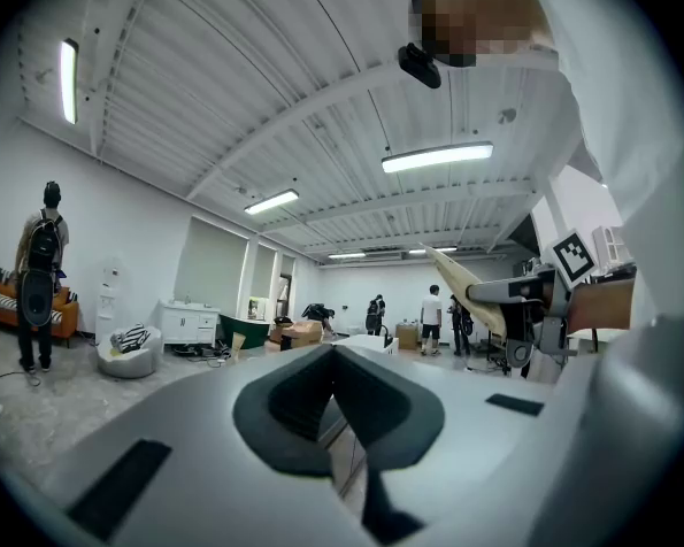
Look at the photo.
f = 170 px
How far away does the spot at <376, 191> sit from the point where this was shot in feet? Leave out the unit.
8.5

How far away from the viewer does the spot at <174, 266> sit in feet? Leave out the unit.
7.7

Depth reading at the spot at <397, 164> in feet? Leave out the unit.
5.3

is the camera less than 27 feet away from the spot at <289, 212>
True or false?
True

